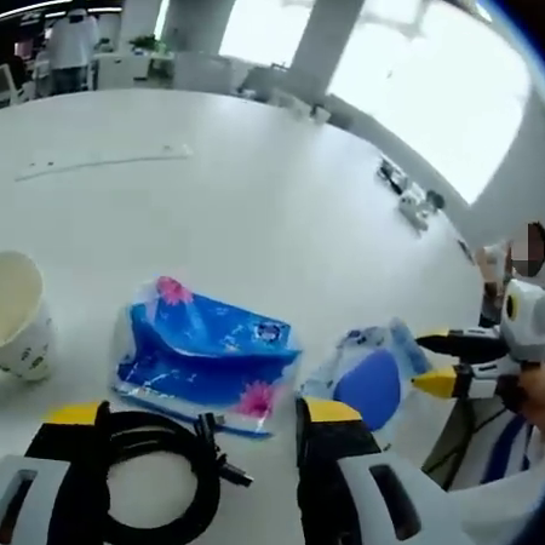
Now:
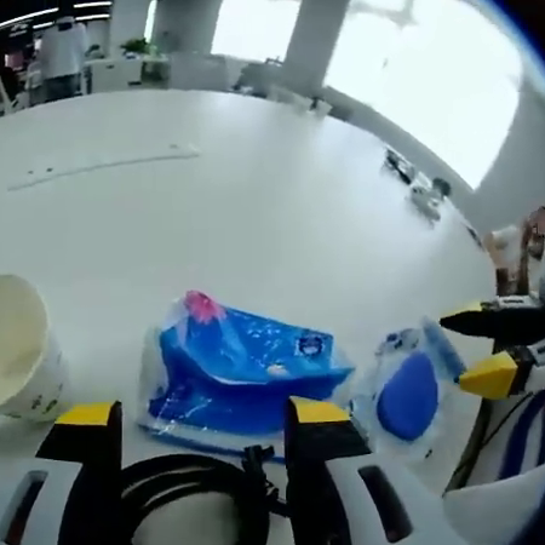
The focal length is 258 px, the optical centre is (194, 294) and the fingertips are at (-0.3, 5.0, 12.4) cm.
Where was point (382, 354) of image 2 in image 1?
[342, 347]
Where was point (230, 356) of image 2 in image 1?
[192, 333]
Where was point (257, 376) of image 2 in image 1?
[213, 350]
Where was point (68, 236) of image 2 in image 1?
[64, 225]
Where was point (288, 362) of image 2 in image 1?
[244, 343]
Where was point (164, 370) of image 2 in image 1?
[132, 340]
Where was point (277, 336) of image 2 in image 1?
[238, 321]
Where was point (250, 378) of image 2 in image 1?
[206, 352]
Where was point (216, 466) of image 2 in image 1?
[173, 430]
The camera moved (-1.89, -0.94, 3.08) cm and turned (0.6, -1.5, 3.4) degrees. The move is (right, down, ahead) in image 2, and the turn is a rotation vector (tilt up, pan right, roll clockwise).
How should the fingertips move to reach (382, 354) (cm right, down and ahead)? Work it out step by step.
Match in image 1: (342, 347)
Lens distortion: too large to triangulate
Depth by eye ≈ 20.2 cm
Right of the camera ≈ 18.8 cm
Down from the camera ≈ 6.0 cm
From the fingertips = (right, down, depth) − fingertips = (18.8, 6.0, 20.2) − (-0.3, 5.0, 12.4) = (19.1, 1.0, 7.8) cm
Would closing now pinch that exact spot? no
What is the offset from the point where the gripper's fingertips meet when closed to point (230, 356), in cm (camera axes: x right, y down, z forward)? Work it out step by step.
Match in image 1: (192, 333)
Lens distortion: small
Corrected for the turn = (192, 333) rotated by (-0.6, 1.5, -3.4) degrees = (201, 336)
Parallax in x = 201 − 230 = -29 px
Pixels from centre = 201 − 194 = 7 px
Depth = (focal length × move right − pixels from centre × move ahead) / parallax = (258 × (-1.89) − 7 × 3.08) / (-29) = (-487.62 − 21.56) / (-29) = -509.18 / (-29) = 17.6 cm
Right of the camera ≈ 2.6 cm
Down from the camera ≈ 4.4 cm
From the fingertips = (right, down, depth) − fingertips = (2.6, 4.4, 17.6) − (-0.3, 5.0, 12.4) = (2.9, -0.6, 5.2) cm
Would closing now pinch that exact spot? no
